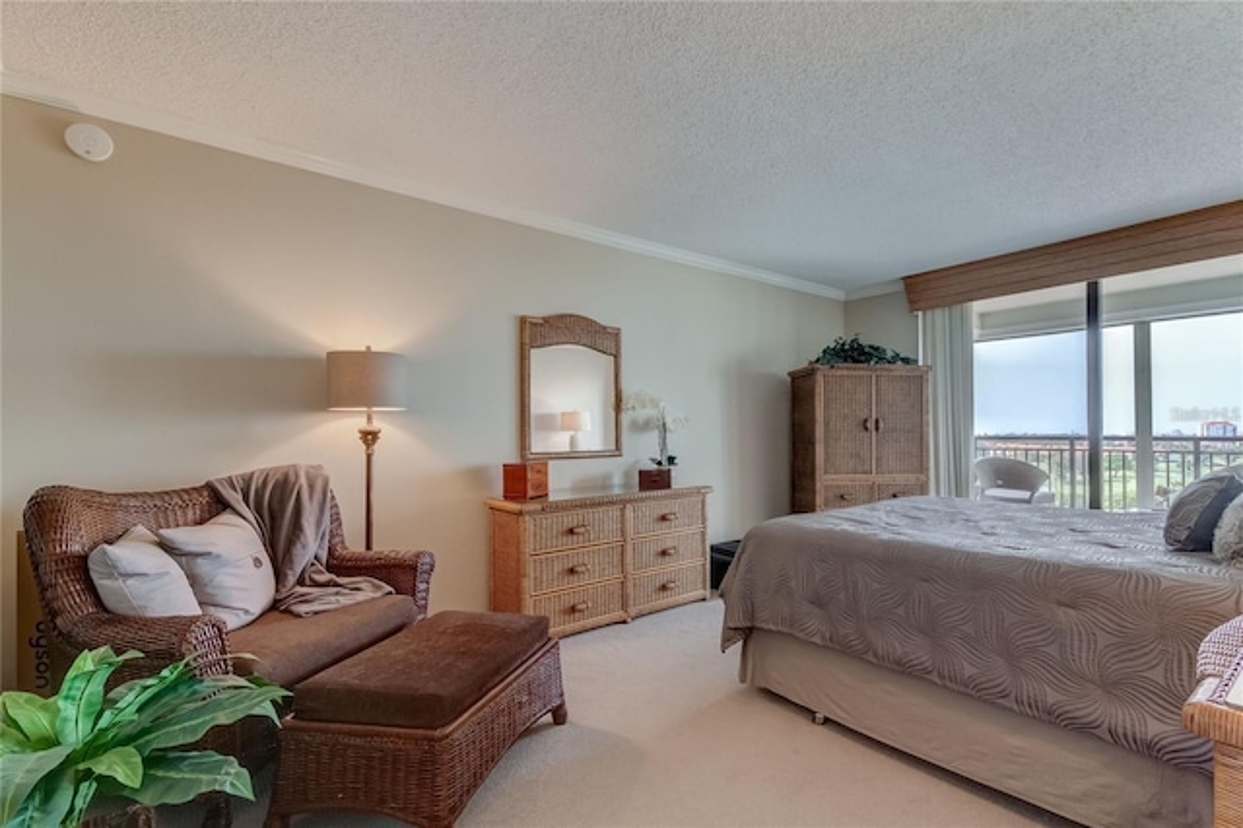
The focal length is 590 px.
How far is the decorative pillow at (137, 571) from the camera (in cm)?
177.5
